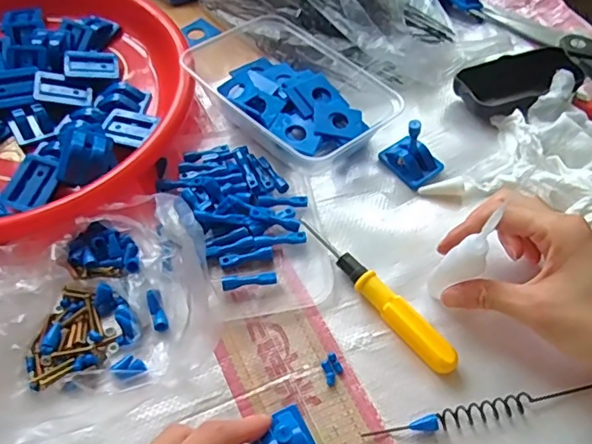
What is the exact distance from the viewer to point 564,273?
1.009ft

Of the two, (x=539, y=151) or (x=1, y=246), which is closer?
(x=1, y=246)

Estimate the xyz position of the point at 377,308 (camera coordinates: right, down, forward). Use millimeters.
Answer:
(55, 58, 362)

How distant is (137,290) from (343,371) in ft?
0.478

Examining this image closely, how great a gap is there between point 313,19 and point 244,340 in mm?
306

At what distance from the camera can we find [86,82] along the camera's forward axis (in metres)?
0.475

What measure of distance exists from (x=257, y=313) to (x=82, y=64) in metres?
0.284

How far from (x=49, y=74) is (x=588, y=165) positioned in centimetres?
44.8

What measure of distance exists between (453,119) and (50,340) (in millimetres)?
365

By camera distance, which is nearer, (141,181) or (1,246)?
(1,246)

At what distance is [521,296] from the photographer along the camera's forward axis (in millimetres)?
320

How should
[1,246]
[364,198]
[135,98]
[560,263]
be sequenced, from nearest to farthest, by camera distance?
1. [560,263]
2. [1,246]
3. [364,198]
4. [135,98]

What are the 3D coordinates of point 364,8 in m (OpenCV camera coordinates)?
(0.058, -0.182, 0.461)

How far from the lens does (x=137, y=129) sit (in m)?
0.442

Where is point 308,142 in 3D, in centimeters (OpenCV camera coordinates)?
(1.0, -6.5, 44.1)

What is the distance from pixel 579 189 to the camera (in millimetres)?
410

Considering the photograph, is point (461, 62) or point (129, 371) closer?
point (129, 371)

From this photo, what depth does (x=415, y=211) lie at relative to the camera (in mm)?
417

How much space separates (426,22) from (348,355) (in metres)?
0.321

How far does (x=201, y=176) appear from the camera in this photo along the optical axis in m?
0.417

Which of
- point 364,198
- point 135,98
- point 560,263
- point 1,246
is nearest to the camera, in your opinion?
point 560,263

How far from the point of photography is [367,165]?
452 millimetres

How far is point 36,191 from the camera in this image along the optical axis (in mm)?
401
